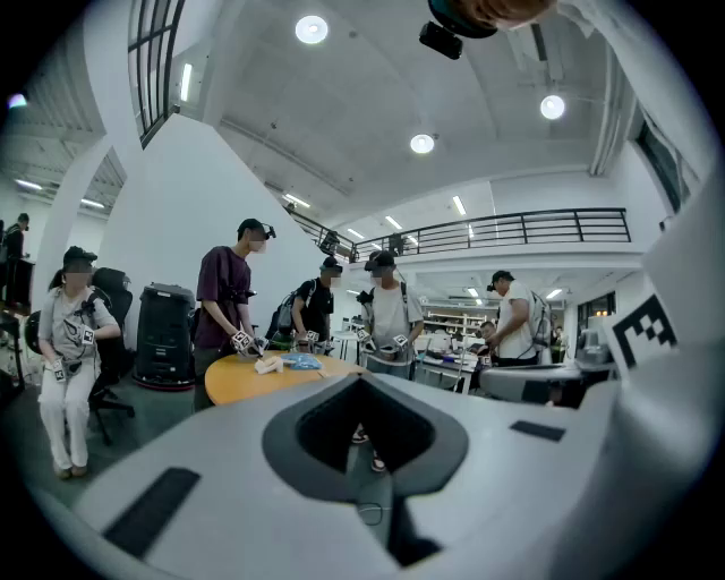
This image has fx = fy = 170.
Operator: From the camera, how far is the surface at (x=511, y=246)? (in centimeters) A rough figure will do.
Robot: The camera is 273 cm from the surface at (x=511, y=246).
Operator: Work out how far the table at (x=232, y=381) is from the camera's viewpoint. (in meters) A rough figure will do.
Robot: 0.60 m.
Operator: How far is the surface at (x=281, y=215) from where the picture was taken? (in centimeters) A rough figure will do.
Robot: Around 256 cm.
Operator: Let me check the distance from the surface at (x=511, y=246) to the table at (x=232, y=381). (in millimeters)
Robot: Approximately 4332 mm.
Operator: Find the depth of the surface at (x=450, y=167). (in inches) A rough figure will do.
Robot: Its depth is about 145 in.
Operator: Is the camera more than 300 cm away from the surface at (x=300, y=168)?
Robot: yes
